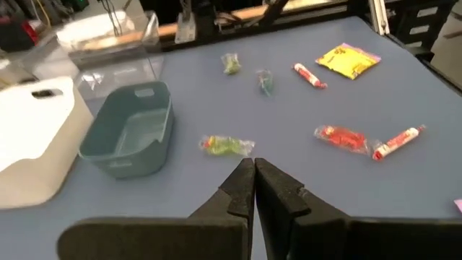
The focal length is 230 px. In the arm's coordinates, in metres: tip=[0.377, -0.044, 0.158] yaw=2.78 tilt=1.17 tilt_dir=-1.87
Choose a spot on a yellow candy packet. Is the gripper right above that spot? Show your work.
Yellow candy packet: pixel (347, 60)
Spot straight below the gripper: below the image
Gap right in the image ~ 0.181 m
Gap up in the image ~ 0.336 m
Image right, in the arm's axes = (cos(yaw), sin(yaw)) = (cos(2.78), sin(2.78)) = (-0.935, 0.354)
Image up, in the arm's axes = (-sin(yaw), cos(yaw)) = (-0.354, -0.935)
Move = gap right * image right + gap up * image up = 0.181 * (-0.935, 0.354) + 0.336 * (-0.354, -0.935) = (-0.288, -0.250) m
Target = tip + move = (0.377, -0.044) + (-0.288, -0.250) = (0.089, -0.294) m
Distance to move = sqrt((-0.288)**2 + (-0.250)**2) = 0.381 m
Lined up (within 0.02 m)? 0.381 >= 0.02, so no
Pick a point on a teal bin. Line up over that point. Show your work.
Teal bin: pixel (124, 146)
Spot straight below the gripper: below the image
Gap right in the image ~ -0.206 m
Gap up in the image ~ 0.184 m
Image right, in the arm's axes = (cos(yaw), sin(yaw)) = (cos(2.78), sin(2.78)) = (-0.935, 0.354)
Image up, in the arm's axes = (-sin(yaw), cos(yaw)) = (-0.354, -0.935)
Move = gap right * image right + gap up * image up = -0.206 * (-0.935, 0.354) + 0.184 * (-0.354, -0.935) = (0.127, -0.245) m
Target = tip + move = (0.377, -0.044) + (0.127, -0.245) = (0.504, -0.289) m
Distance to move = sqrt(0.127**2 + (-0.245)**2) = 0.276 m
Lined up to begin with (within 0.02 m)? 0.276 >= 0.02, so no
